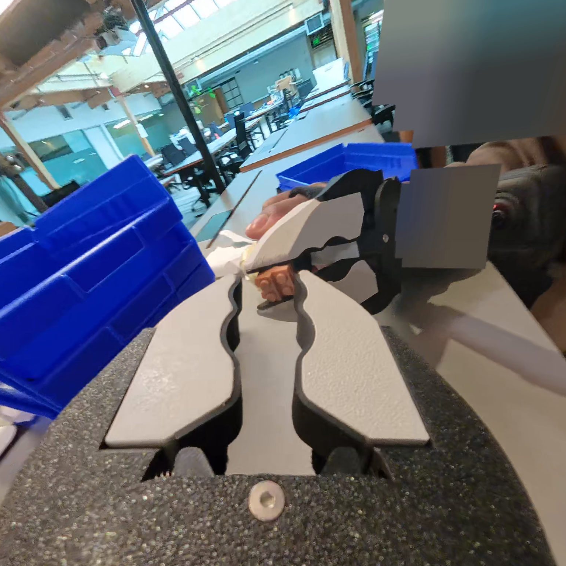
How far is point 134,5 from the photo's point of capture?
118.0 cm

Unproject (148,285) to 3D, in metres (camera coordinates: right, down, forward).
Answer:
(-0.128, 0.003, 0.272)

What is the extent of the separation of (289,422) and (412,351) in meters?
0.196

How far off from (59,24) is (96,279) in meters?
0.665

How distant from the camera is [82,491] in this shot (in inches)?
2.00

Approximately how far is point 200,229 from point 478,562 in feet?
3.767

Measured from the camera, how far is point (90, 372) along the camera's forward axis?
8.58 inches

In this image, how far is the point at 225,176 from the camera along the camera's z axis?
4.550 m

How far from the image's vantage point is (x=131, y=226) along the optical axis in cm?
26.1

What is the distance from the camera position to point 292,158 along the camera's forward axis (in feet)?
5.158

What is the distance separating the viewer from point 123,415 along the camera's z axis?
64mm

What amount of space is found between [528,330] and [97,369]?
350 mm

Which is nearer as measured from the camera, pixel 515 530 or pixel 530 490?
pixel 515 530

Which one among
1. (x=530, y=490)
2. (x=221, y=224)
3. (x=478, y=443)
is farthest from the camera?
(x=221, y=224)

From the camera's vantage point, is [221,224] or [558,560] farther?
[221,224]

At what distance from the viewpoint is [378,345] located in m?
0.087

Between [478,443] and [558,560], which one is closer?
[478,443]

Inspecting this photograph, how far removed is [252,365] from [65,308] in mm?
185

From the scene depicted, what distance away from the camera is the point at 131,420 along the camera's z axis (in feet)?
0.208

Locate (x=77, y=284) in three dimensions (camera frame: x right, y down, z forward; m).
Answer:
(-0.154, 0.001, 0.213)

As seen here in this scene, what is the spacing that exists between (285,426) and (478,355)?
0.560 ft

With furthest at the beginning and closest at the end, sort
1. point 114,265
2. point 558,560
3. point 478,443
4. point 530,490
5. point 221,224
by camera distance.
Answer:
point 221,224 → point 114,265 → point 530,490 → point 558,560 → point 478,443

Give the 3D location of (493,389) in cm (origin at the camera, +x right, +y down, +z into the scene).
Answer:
(15.3, 7.9, 22.3)
